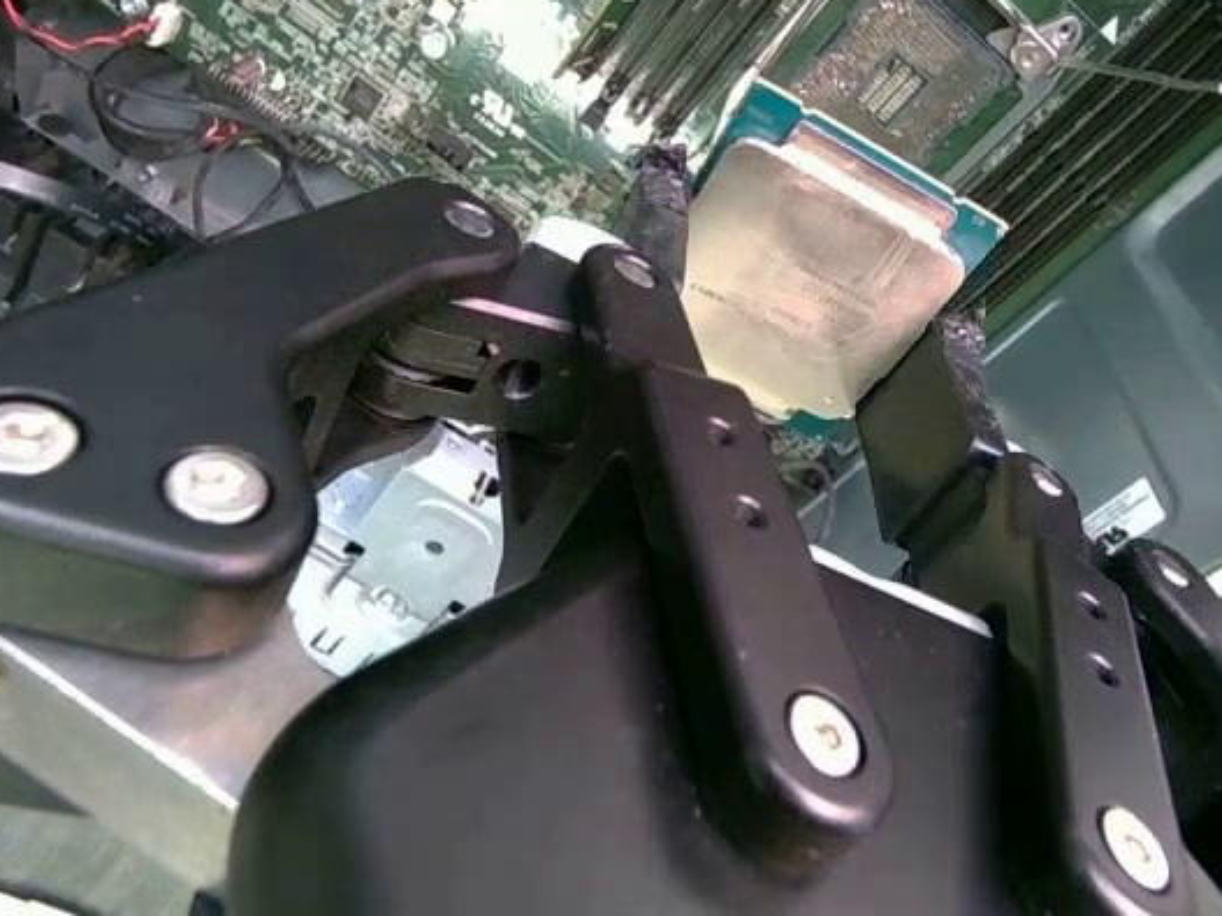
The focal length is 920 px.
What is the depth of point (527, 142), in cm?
30.8
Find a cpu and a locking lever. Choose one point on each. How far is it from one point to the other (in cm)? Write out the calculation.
Cpu: pixel (824, 267), depth ≈ 14.3 cm
Locking lever: pixel (1144, 75), depth ≈ 27.7 cm
Gap in the image plane ≈ 13.3 cm
Depth gap = 27.7 − 14.3 = 13.4 cm
Distance = √(gap in the image plane² + depth gap²) = √(13.3² + 13.4²) = 18.9 cm
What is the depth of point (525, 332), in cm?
10.1
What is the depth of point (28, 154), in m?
0.280
